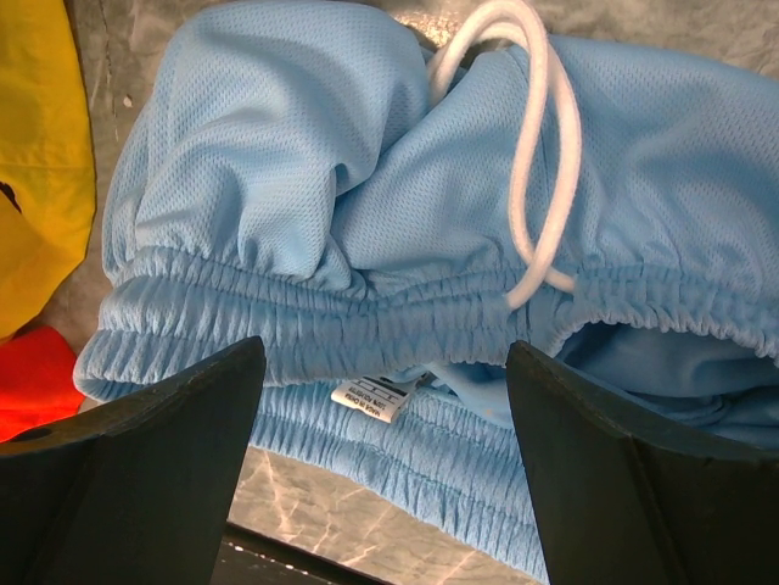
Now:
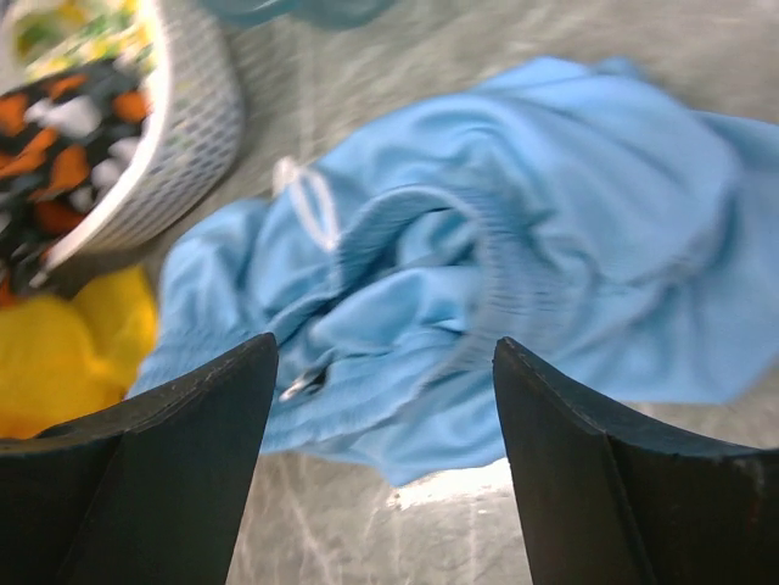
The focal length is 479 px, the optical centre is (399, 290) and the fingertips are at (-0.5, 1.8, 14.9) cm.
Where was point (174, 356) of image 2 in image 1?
[183, 306]
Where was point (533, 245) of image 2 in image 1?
out of view
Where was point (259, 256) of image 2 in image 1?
[387, 182]
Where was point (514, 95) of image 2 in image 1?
out of view
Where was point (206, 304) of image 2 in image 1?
[257, 219]
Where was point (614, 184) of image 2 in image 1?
out of view
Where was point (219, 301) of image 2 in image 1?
[284, 224]
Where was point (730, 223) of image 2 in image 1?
out of view
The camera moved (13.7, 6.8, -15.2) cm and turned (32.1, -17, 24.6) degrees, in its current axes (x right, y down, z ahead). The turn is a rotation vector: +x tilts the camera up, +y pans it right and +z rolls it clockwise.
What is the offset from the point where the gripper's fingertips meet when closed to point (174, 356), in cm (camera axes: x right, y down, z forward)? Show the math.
In image 1: (183, 306)
Lens distortion: small
Without the rotation = (183, 306) rotated by (-32.1, 17, -24.6) degrees = (400, 671)
Disparity in y = 671 - 356 = 315 px
Pixels from centre = 671 - 290 = 381 px
Depth = (focal length * move down - pixels from centre * move ahead) / disparity = (479 * 6.8 - 381 * (-15.2)) / 315 = (3257.2 - (-5791.2)) / 315 = 9048.4 / 315 = 28.7 cm
Right of the camera = (x - centre x) * depth / focal length = (174 - 399) * 28.7 / 479 = -13.5 cm
Down from the camera = (y - centre y) * depth / focal length = (356 - 290) * 28.7 / 479 = 4.0 cm
From the fingertips = (right, down, depth) - fingertips = (-13.5, 4.0, 28.7) - (-0.5, 1.8, 14.9) = (-13.0, 2.2, 13.8) cm
Is that point where the fingertips would close? no
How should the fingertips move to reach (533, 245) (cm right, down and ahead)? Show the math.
In image 1: out of view, so can't triangulate
Depth by eye ≈ 20.1 cm
Right of the camera = (x - centre x) * depth / focal length = (533 - 399) * 20.1 / 479 = 5.6 cm
Down from the camera = (y - centre y) * depth / focal length = (245 - 290) * 20.1 / 479 = -1.9 cm
From the fingertips = (right, down, depth) - fingertips = (5.6, -1.9, 20.1) - (-0.5, 1.8, 14.9) = (6.1, -3.7, 5.2) cm
Is that point where the fingertips would close? no
